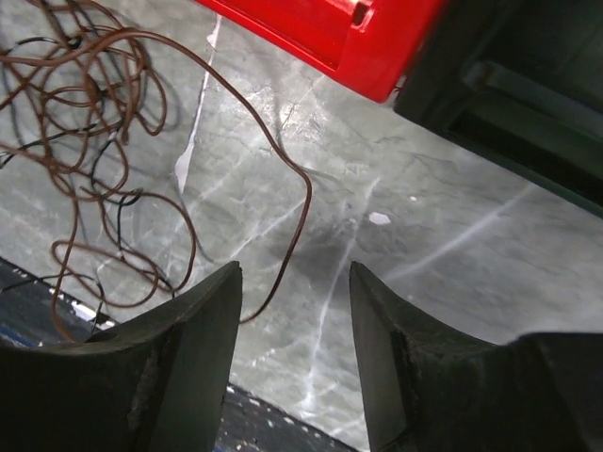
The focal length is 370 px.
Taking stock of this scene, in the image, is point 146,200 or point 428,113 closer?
point 428,113

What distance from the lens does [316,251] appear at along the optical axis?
0.531ft

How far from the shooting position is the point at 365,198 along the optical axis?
14.5 centimetres

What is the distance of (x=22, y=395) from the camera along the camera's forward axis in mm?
41

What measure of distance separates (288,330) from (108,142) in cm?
12.4

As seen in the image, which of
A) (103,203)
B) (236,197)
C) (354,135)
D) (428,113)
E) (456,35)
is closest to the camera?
(456,35)

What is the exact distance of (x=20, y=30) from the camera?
0.159 m

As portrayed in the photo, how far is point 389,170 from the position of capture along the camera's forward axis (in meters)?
0.138

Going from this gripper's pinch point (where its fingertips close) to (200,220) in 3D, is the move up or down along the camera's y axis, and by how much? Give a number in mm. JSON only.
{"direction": "up", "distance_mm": 20}

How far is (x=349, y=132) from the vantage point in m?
0.137

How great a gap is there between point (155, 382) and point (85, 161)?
0.150 metres

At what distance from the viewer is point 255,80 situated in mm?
139

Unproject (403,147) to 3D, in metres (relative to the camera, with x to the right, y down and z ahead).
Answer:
(0.034, -0.028, 0.134)

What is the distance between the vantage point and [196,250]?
0.181m

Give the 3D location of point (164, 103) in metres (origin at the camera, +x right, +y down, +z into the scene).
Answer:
(-0.060, -0.050, 0.153)

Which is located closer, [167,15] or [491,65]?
[491,65]

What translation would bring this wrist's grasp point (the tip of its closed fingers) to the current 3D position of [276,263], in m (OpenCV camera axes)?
(-0.009, 0.000, 0.021)

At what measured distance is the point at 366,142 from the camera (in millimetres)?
137

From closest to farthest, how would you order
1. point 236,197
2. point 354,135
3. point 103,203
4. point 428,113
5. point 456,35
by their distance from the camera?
1. point 456,35
2. point 428,113
3. point 354,135
4. point 236,197
5. point 103,203

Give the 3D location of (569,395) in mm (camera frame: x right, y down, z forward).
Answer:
(21, 14, 30)

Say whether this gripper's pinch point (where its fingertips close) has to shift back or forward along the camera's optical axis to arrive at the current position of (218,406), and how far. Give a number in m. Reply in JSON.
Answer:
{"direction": "back", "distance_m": 0.039}

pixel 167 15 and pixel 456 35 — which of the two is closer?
pixel 456 35

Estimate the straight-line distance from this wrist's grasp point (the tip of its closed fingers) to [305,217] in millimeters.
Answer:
23

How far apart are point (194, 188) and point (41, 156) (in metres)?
0.086

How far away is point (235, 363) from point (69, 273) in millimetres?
111

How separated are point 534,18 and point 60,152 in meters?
0.203

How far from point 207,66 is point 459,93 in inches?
3.86
